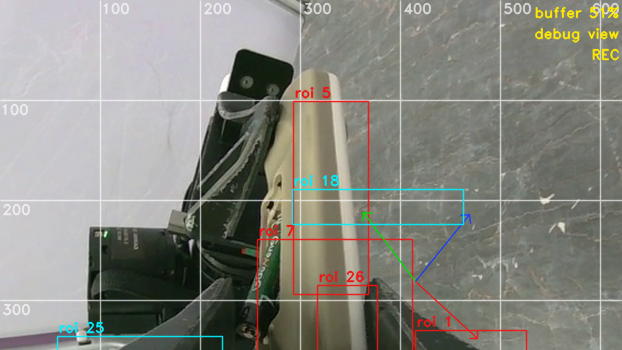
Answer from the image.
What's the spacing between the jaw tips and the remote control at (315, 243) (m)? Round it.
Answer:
0.02 meters
